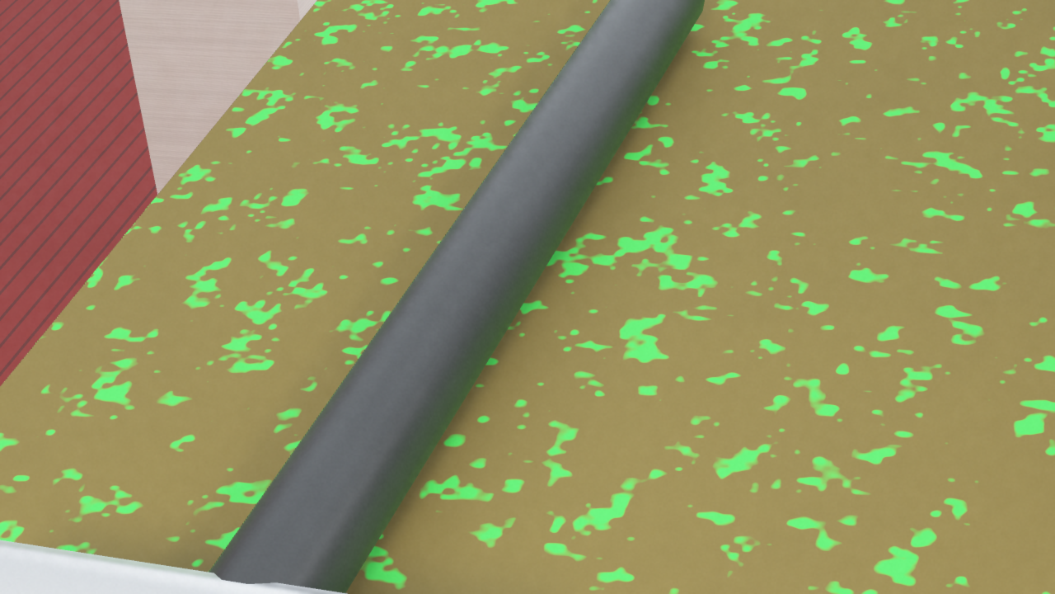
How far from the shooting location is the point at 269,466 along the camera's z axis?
18.95 inches

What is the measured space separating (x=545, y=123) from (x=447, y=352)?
3.98 inches

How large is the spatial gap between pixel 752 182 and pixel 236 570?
0.708 ft

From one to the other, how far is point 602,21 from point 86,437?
0.199 meters

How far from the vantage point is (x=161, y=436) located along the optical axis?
495 millimetres

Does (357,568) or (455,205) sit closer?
(357,568)

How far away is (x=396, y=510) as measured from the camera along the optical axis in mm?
450

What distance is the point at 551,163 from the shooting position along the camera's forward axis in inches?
21.31

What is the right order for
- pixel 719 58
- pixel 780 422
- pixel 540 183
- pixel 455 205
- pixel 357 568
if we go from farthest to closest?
pixel 719 58
pixel 455 205
pixel 540 183
pixel 780 422
pixel 357 568

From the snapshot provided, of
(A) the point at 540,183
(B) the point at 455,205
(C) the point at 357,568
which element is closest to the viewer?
(C) the point at 357,568

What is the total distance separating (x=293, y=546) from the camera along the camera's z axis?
416 mm

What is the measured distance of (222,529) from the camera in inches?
18.24

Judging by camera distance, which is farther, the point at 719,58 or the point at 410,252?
the point at 719,58

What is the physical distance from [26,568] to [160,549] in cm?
4.9

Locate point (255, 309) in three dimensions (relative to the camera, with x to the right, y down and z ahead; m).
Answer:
(-0.068, 0.003, 0.539)

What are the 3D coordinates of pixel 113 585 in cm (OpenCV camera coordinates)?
(-7.8, 5.4, 40.7)

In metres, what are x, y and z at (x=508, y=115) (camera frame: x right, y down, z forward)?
(-0.005, -0.052, 0.619)

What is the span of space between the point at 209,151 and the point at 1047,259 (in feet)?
0.775

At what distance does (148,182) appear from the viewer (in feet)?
8.207

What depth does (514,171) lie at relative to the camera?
0.536m

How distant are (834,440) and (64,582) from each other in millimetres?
168

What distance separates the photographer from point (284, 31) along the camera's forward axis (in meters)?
2.057
